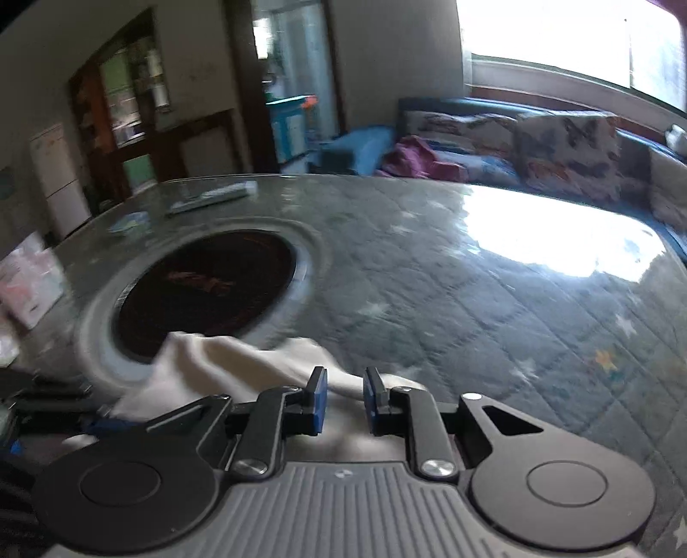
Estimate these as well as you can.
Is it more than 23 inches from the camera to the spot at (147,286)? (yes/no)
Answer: no
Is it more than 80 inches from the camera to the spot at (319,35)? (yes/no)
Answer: yes
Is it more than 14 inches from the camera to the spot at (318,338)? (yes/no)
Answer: no
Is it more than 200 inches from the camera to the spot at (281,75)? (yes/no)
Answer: no
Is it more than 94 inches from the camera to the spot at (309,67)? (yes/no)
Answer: yes
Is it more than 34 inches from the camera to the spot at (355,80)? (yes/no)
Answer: yes
